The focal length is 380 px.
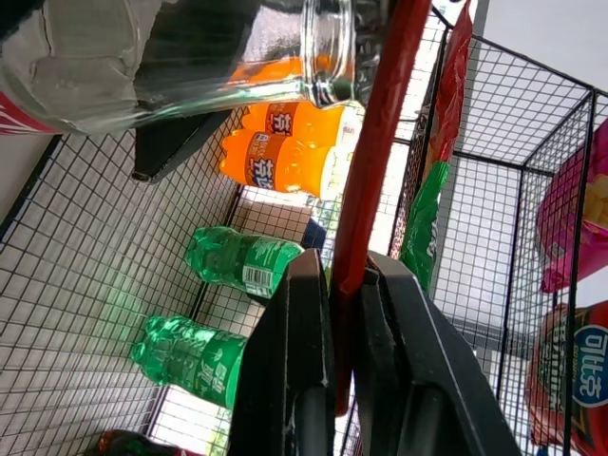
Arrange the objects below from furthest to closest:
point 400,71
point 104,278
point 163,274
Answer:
point 163,274, point 104,278, point 400,71

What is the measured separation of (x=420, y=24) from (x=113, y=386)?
1.115 ft

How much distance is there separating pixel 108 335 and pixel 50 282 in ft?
0.29

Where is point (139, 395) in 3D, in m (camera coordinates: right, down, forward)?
(-0.149, 0.156, 0.343)

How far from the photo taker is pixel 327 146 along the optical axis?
0.37m

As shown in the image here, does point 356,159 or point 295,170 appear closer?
point 356,159

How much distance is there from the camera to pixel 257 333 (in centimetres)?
6.6

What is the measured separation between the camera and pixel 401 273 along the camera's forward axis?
78 mm

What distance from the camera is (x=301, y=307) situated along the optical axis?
69mm

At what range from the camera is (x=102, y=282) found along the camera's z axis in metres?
0.26

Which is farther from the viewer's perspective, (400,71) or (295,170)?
(295,170)

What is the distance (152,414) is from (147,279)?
0.497 ft

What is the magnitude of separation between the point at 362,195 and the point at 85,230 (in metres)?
0.21

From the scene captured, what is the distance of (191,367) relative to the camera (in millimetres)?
292

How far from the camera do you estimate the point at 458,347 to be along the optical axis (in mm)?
64

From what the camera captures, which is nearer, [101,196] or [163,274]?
[101,196]

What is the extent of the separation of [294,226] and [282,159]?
4.46 inches

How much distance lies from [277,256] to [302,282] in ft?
0.83

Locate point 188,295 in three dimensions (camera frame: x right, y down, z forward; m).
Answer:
(-0.119, 0.073, 0.398)

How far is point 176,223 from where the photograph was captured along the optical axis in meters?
0.34

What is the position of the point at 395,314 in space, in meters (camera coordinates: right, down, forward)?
(0.017, 0.015, 0.065)

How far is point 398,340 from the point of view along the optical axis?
0.204ft

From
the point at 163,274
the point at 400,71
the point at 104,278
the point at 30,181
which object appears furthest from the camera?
the point at 163,274
